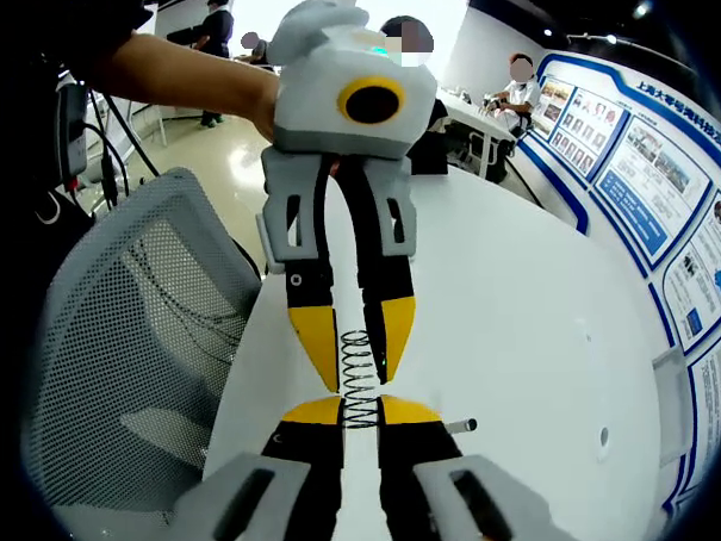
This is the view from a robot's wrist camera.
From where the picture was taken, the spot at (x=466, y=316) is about 12 in away.
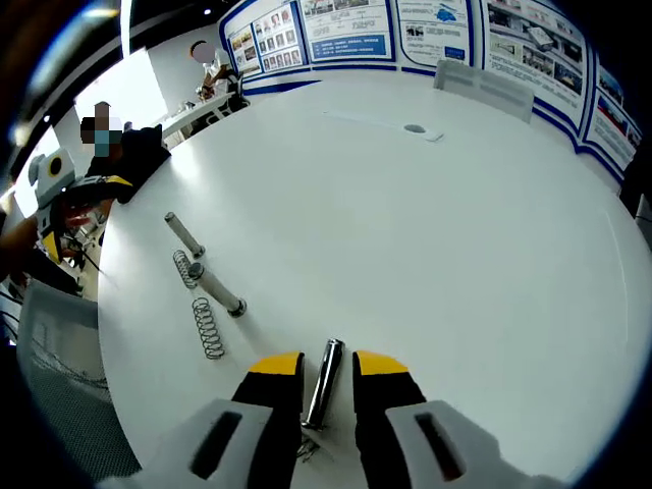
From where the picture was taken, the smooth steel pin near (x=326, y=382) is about 4 in away.
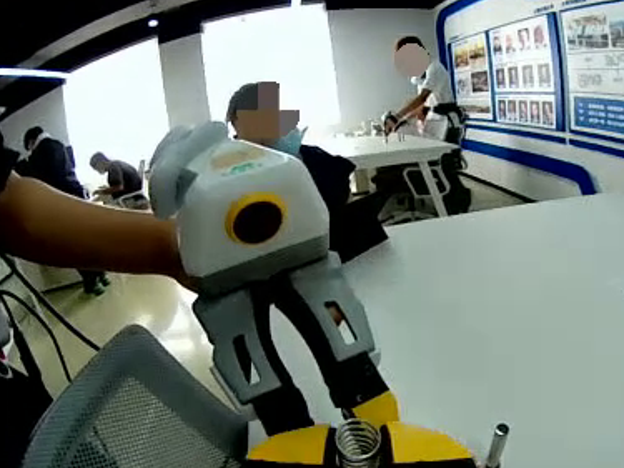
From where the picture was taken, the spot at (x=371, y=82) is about 170 in away.
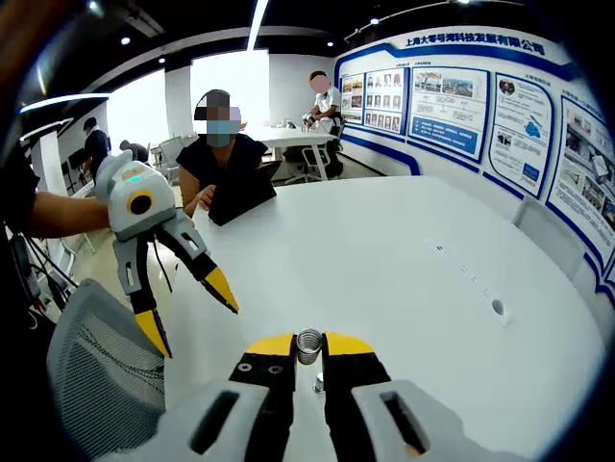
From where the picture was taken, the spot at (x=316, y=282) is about 14 in away.
